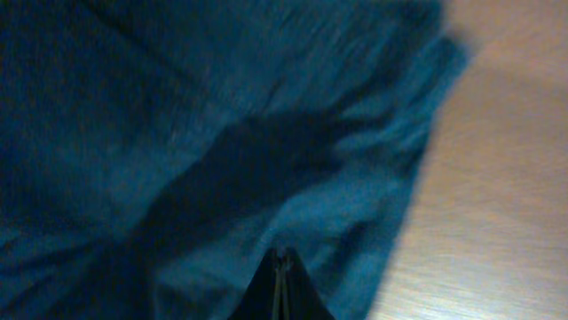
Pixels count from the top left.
Query: Camera distance of the spot at (113, 187)? Reply in plain English.
Result: I'd estimate 20.1 cm.
Query: For this image, is the spot at (551, 184) less than 50 cm away from the camera? (yes/no)
Result: yes
Query: In this photo, does the spot at (99, 65) lie less than 36 cm from the point the shot was taken from? (yes/no)
Result: yes
Query: What's the distance from my viewpoint to the spot at (217, 157)? Reply in plain English.
Result: About 20.0 cm from the camera.
Query: Give me the range from the camera to the spot at (547, 153). Reply in plain English.
Result: Around 18.9 cm.
